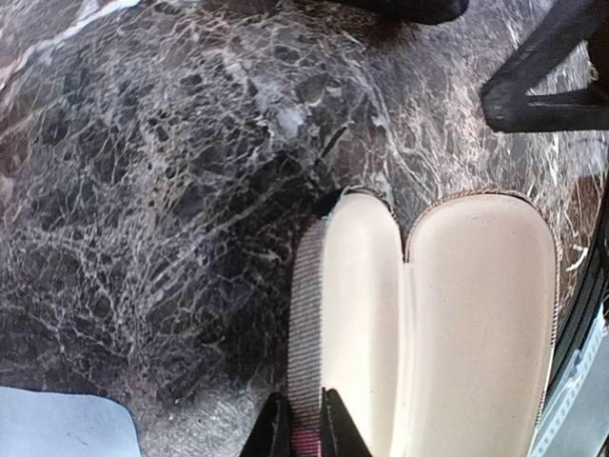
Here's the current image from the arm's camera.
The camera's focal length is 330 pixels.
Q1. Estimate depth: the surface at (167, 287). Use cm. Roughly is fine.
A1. 10

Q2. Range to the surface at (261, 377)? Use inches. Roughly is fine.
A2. 5

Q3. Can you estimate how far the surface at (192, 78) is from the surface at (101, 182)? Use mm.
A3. 49

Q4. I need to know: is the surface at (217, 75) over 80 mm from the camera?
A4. Yep.

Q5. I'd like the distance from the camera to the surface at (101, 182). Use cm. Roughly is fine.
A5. 10

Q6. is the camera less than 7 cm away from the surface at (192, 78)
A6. Nope.

